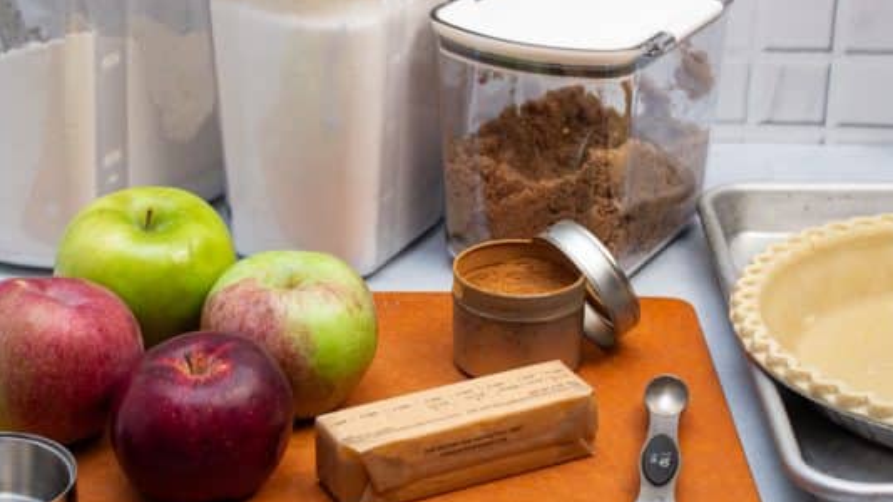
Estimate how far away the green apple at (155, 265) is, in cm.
96.8
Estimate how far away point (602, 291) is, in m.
0.984
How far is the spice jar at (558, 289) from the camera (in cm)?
97.6
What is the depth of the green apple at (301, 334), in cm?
92.1
